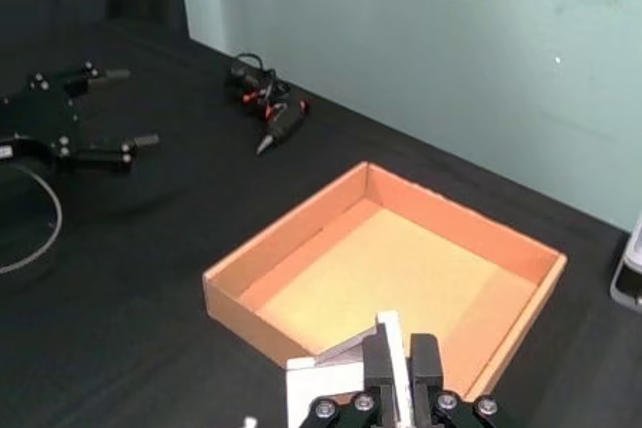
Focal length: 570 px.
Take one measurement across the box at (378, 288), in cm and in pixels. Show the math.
Physical size ≈ 20.3 cm
Edges: (260, 233), (512, 351)
Size in the image = √((512 − 260)² + (351 − 233)²) = 278 px
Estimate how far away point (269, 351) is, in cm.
38.9
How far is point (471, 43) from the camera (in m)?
0.876
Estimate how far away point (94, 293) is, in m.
0.429
